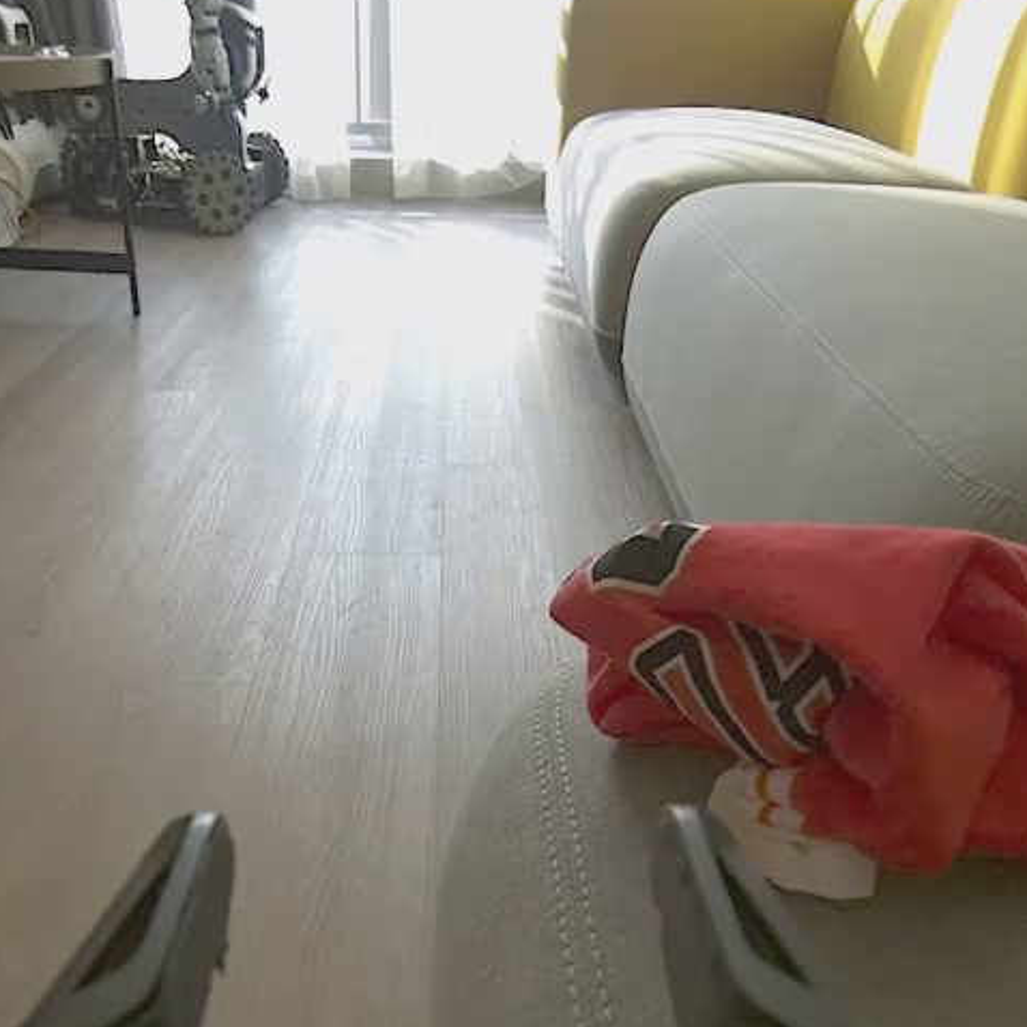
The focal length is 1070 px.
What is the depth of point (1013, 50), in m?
1.599
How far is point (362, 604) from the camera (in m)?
1.180
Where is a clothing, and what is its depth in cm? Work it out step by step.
Location: (918, 664)
Endpoints: (876, 859), (886, 526)
Size in the image = sqrt((886 - 876)^2 + (859 - 526)^2) = 333 px
Physical size: about 8.0 cm
Depth = focal length * physical size / size in the image = 1070 * 8.0 / 333 = 25.7 cm
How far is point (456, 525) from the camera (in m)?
1.365
